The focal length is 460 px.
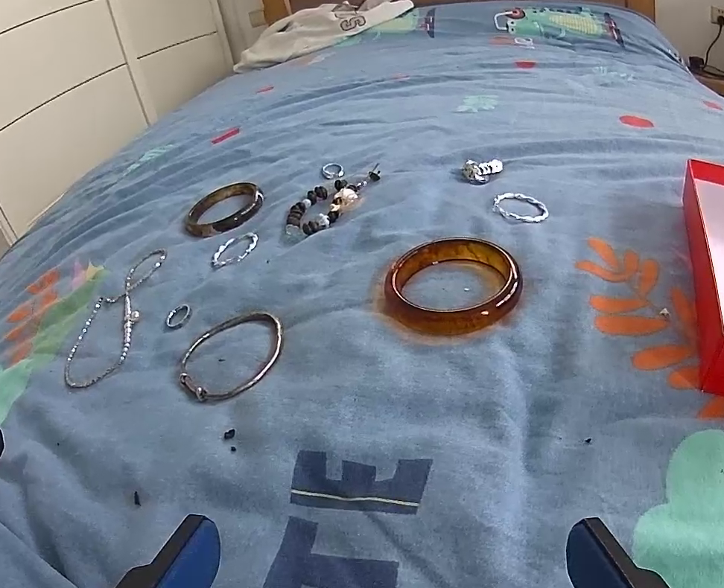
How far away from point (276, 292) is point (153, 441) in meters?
0.121

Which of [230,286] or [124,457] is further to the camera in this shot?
[230,286]

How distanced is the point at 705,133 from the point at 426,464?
1.807 ft

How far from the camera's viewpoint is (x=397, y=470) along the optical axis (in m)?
0.177

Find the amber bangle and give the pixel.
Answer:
(453, 287)

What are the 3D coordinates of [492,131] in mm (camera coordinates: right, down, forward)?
(132, -176, 451)

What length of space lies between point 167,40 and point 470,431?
1.964 m

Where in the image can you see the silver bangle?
[231, 356]

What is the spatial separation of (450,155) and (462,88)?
29.8 centimetres

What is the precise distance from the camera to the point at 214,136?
2.143 feet

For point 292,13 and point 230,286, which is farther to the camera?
point 292,13

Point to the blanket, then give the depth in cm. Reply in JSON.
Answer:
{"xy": [457, 450], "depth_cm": 17.7}

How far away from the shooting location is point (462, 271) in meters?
0.263

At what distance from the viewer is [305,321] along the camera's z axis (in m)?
0.262

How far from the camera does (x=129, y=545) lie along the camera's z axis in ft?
0.563

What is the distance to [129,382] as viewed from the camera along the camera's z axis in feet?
0.870

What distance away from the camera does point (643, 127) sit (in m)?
0.442

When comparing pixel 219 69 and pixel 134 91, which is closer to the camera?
pixel 134 91

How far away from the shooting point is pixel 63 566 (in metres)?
0.171

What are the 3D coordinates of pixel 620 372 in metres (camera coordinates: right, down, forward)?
(0.120, 0.032, 0.188)
